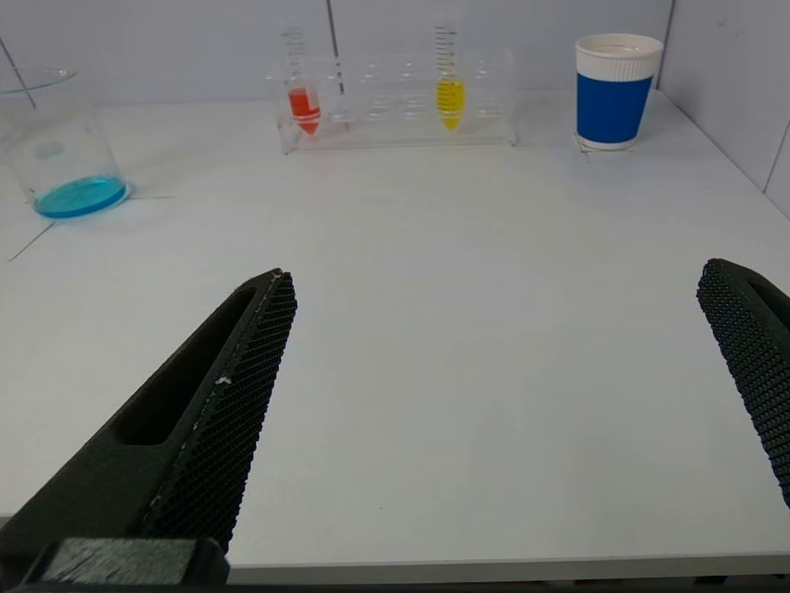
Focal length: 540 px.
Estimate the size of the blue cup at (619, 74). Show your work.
Physical size ~ 10.6 cm
Edges: (619, 34), (619, 149)
Size in the image = 149 - 34 = 115 px
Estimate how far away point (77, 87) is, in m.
0.41
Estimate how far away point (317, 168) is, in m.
0.50
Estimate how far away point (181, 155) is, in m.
0.54
